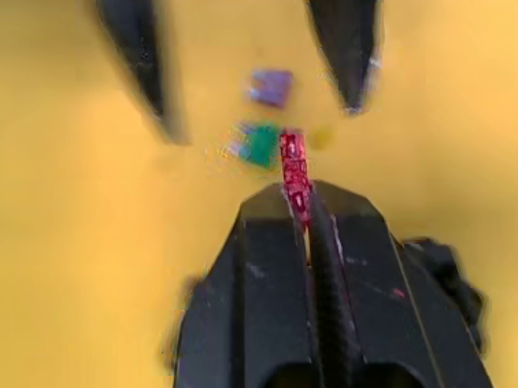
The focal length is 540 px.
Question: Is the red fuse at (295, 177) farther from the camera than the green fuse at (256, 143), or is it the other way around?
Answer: the green fuse

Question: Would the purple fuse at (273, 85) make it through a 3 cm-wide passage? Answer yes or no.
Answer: yes

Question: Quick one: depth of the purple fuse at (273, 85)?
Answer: about 24.0 cm

